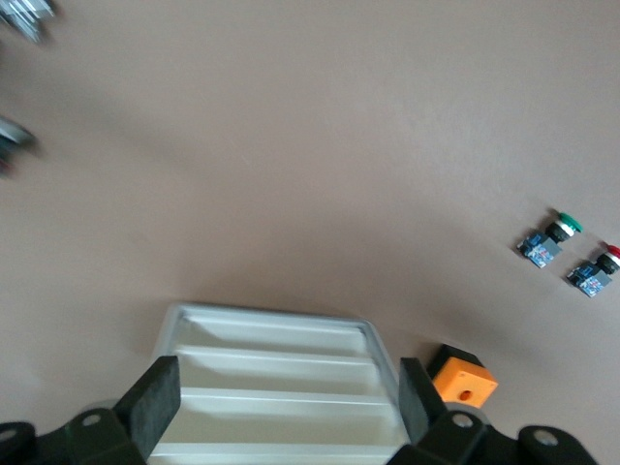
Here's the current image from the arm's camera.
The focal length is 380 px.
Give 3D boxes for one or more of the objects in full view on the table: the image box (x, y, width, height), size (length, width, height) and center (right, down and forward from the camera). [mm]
1. dark cylindrical part: [544, 223, 27, 20], [24, 19, 25], [348, 0, 530] mm

